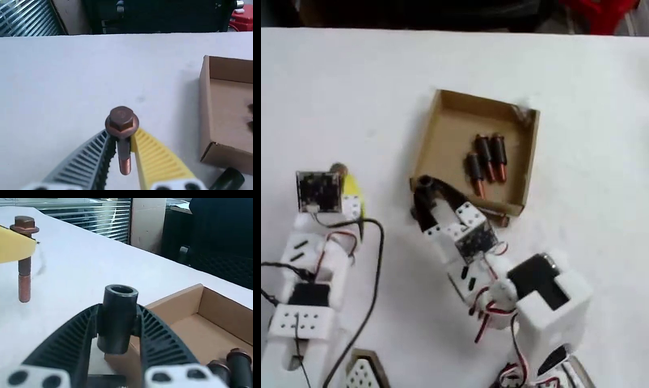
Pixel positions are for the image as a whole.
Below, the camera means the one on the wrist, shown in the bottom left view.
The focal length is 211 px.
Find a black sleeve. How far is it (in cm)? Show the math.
Pixel: (119, 298)
Endpoints: (113, 353), (123, 285)
Size in pixels = √((123 − 113)² + (353 − 285)²) = 69 px
True size ≈ 4.0 cm
Distance = focal length × true size / size in pixels = 211 × 4.0 / 69 = 12.2 cm
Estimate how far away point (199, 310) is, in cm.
28.1
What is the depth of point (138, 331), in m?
0.118
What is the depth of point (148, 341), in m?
0.096
